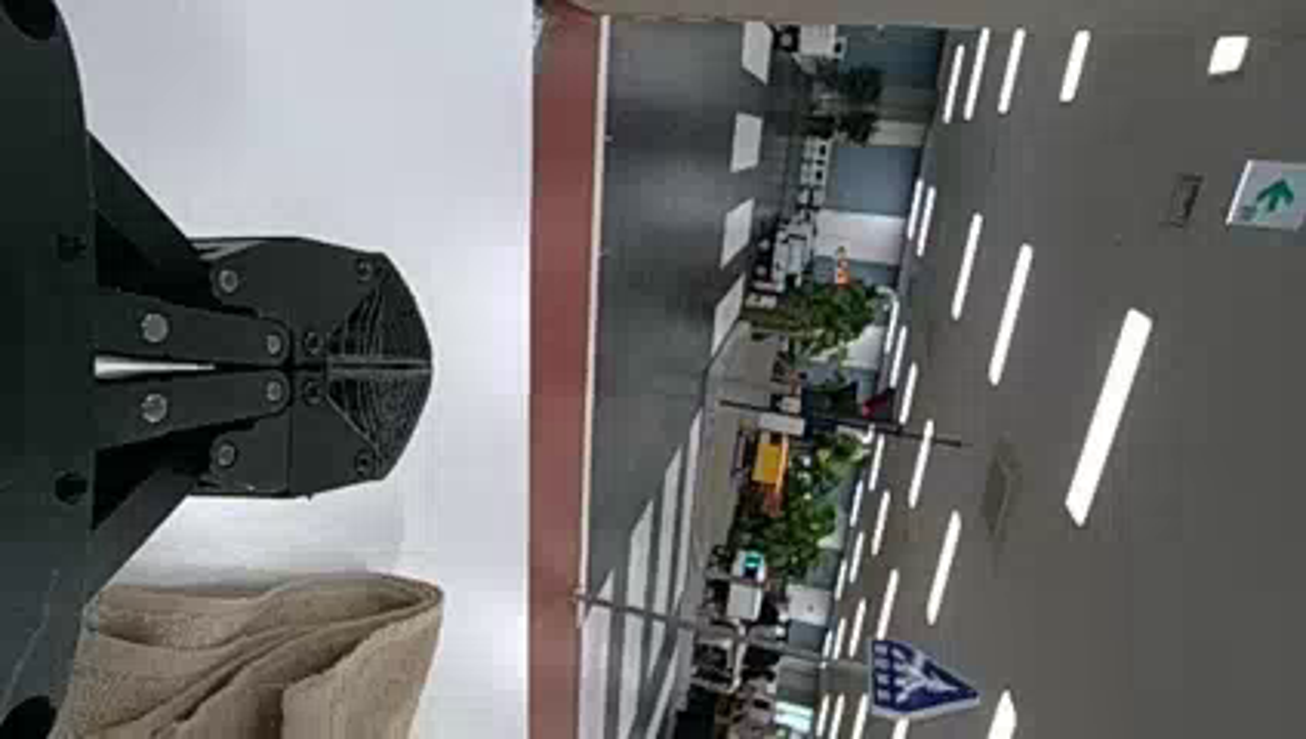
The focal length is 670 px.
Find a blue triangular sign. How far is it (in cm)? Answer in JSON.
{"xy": [922, 691], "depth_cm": 304.4}
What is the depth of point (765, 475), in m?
9.52
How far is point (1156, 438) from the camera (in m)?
3.20
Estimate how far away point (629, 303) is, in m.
3.94
